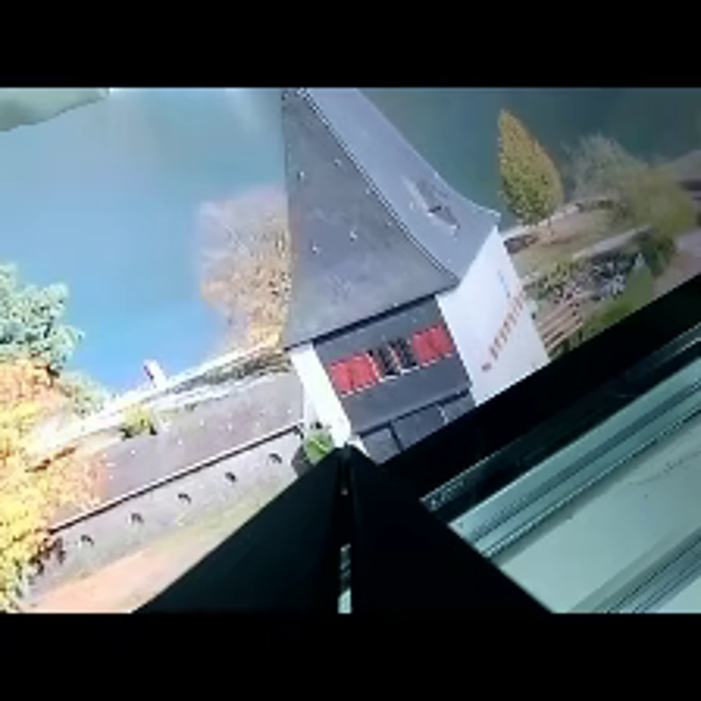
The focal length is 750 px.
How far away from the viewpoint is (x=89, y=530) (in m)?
0.42

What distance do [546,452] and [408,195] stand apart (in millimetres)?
203

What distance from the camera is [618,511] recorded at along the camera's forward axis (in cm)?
55.0

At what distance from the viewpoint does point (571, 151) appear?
0.53 meters

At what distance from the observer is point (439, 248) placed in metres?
0.49

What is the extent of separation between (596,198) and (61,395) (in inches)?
15.12

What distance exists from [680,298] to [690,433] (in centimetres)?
10.3

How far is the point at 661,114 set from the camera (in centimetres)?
55.9

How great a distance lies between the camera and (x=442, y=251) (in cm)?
49.3

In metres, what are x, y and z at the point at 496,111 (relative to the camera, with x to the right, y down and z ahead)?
(0.115, -0.171, 0.511)

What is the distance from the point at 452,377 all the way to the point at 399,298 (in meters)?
0.06

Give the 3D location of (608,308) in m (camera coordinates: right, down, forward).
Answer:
(0.202, -0.039, 0.538)

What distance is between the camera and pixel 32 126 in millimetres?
412

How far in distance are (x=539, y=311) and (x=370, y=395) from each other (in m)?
0.14

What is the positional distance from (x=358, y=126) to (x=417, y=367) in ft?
0.52

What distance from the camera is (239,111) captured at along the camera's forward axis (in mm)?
451

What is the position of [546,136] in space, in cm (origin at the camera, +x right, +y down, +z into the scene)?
(15.3, -15.8, 52.4)

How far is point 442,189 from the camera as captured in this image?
494 mm
